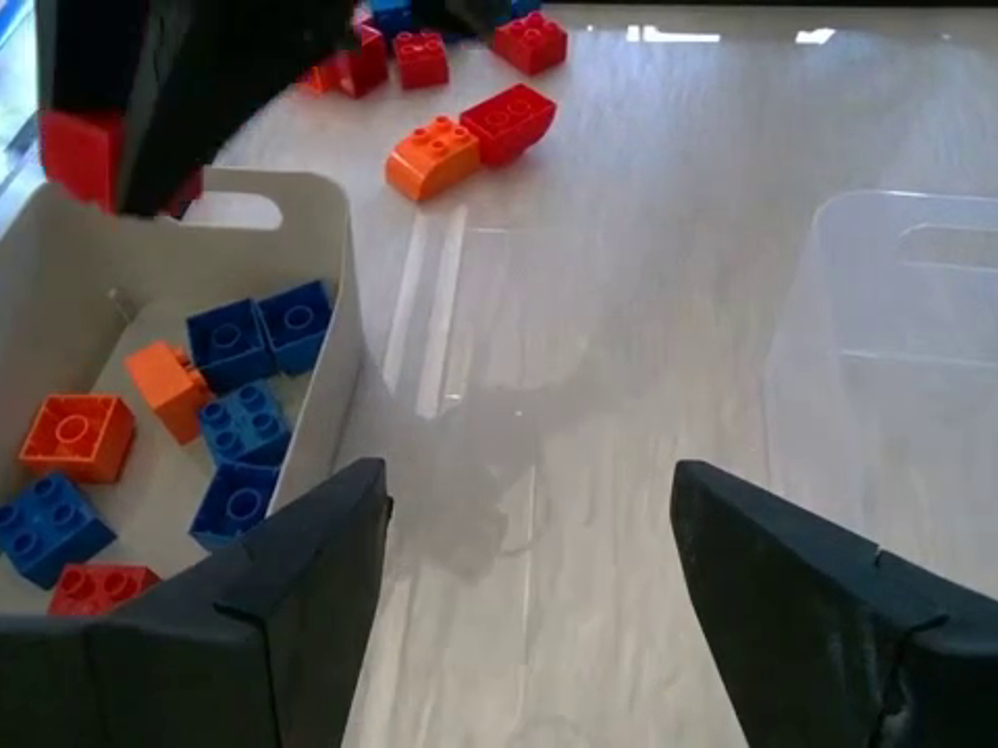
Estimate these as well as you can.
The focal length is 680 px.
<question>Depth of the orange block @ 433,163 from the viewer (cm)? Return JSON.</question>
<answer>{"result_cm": 36.9}</answer>
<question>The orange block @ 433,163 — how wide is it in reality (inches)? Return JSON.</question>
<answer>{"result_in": 1.4}</answer>
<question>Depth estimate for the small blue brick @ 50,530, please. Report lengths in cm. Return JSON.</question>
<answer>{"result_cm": 25.5}</answer>
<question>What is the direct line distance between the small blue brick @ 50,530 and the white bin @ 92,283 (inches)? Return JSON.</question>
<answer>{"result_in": 4.7}</answer>
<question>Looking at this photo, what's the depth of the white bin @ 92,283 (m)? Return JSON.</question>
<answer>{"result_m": 0.312}</answer>
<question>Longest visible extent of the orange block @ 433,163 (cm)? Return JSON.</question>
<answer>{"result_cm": 5.2}</answer>
